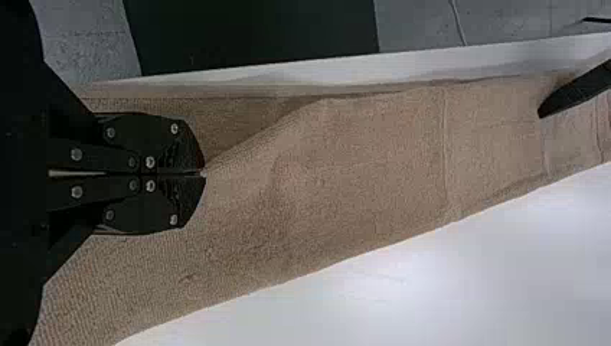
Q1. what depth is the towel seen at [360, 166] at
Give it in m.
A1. 0.295

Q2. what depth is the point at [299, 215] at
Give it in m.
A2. 0.270

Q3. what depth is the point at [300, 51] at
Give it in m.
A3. 0.767

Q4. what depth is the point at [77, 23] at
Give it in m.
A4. 0.892

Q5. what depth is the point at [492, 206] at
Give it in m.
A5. 0.395

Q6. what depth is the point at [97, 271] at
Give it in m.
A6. 0.200

